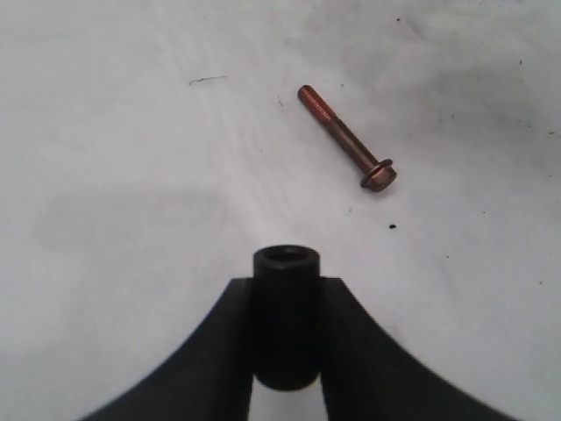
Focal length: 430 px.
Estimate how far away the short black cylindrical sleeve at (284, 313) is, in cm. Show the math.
Physical size ≈ 3.6 cm
Opposite edges: (282, 390), (287, 245)
Apparent size = √((287 - 282)² + (390 - 245)²) = 145 px
Distance from the camera = focal length × physical size / apparent size = 430 × 3.6 / 145 = 10.7 cm
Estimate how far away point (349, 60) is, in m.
0.27
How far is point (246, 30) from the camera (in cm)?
25.8
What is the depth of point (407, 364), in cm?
7.5
